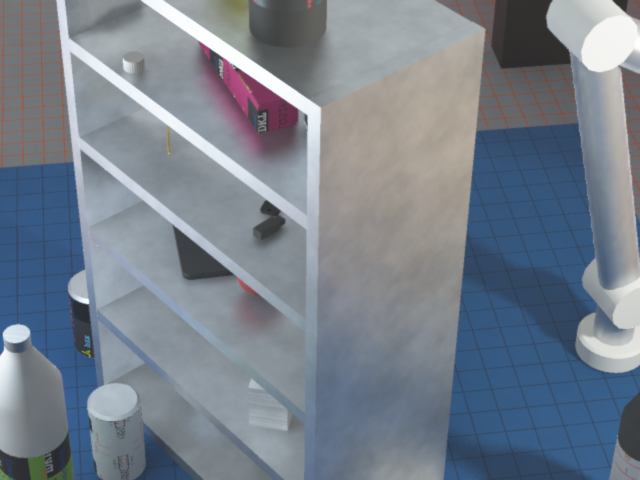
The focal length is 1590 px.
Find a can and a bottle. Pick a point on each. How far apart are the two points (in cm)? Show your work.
Can: at (116, 432), depth ≈ 195.8 cm
Bottle: at (32, 413), depth ≈ 180.4 cm
Difference across the image ≈ 8.6 cm
Depth difference = 195.8 − 180.4 = 15.4 cm
Straight-line distance = √(difference across the image² + depth difference²) = √(8.6² + 15.4²) = 17.6 cm
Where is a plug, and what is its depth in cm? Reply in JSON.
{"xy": [268, 227], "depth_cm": 172.8}
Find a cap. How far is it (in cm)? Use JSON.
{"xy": [133, 62], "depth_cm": 172.4}
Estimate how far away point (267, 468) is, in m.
1.849
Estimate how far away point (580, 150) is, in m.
2.591
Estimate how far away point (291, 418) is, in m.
1.902
